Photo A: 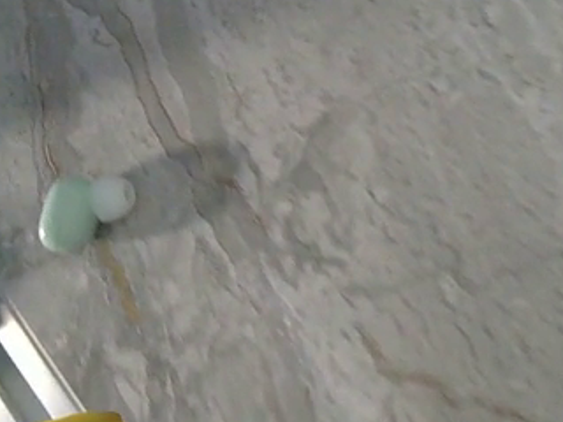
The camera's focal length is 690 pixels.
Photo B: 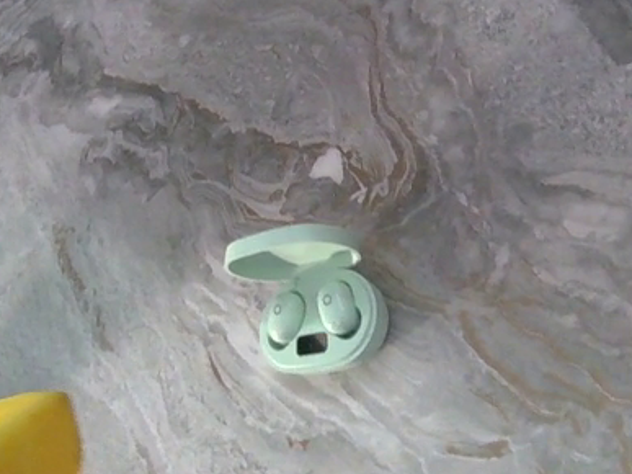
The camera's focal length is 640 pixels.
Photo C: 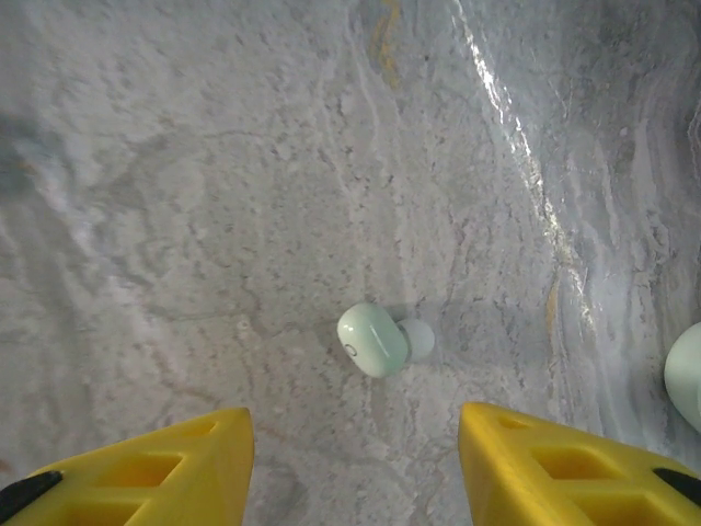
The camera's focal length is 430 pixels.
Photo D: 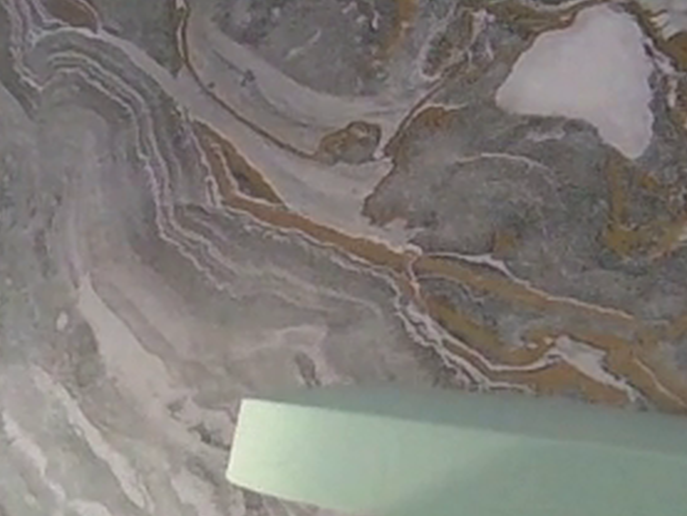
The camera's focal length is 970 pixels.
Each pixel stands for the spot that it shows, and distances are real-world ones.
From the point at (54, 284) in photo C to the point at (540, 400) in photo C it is six inches.
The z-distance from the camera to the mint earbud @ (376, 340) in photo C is five inches.
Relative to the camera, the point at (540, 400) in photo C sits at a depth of five inches.
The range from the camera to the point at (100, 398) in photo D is six inches.
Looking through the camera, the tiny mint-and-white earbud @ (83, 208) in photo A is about eight inches away.
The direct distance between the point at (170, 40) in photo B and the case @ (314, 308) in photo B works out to ten inches.
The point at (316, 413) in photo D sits three inches from the camera.
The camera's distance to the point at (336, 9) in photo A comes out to seven inches.
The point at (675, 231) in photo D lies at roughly five inches from the camera.
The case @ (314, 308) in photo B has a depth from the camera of eleven inches.
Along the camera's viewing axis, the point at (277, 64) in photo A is seven inches out.
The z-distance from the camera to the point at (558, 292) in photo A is six inches.
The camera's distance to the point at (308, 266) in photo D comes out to six inches.
